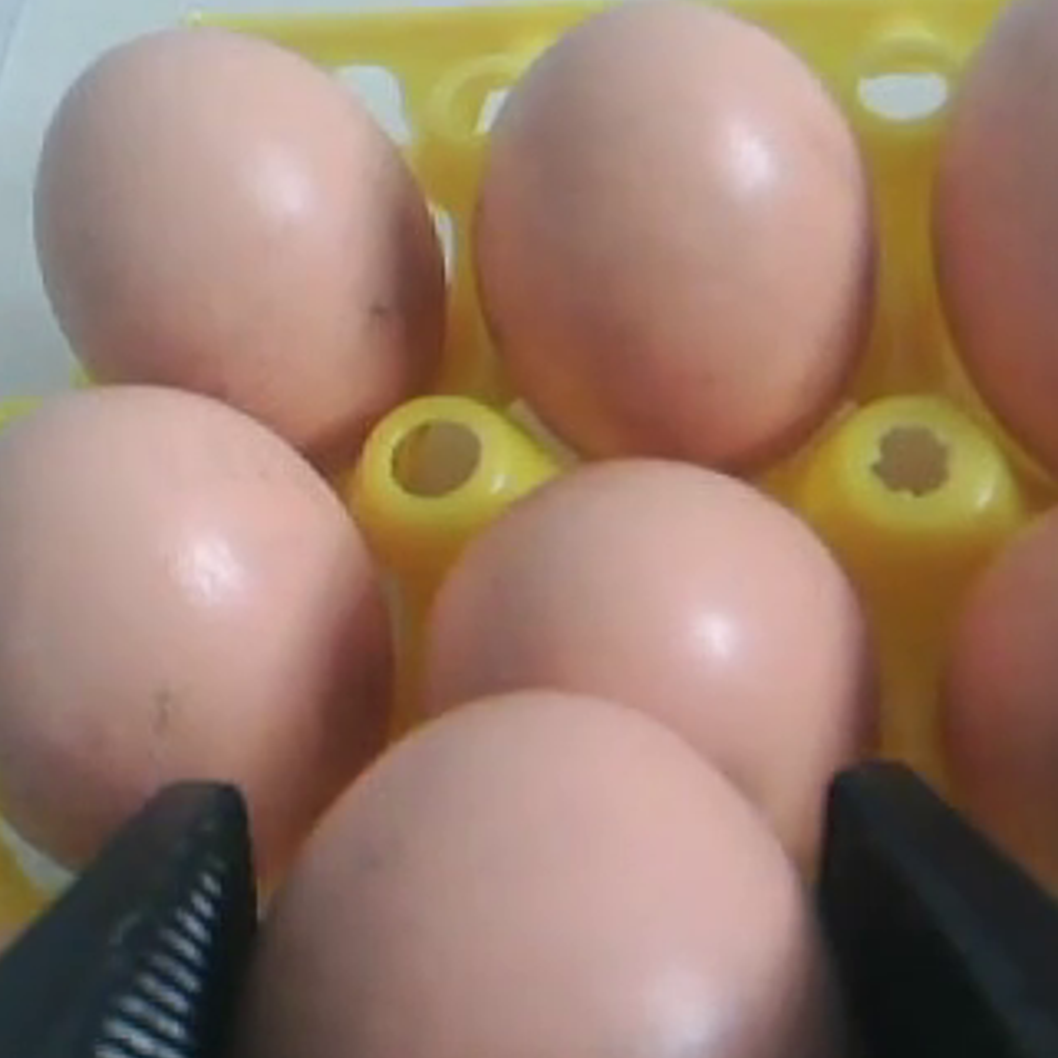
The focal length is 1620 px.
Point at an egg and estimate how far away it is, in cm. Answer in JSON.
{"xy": [535, 1053], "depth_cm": 8.6}
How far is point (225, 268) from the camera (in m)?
0.162
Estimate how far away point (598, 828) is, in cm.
9.4
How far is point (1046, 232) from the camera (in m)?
0.151
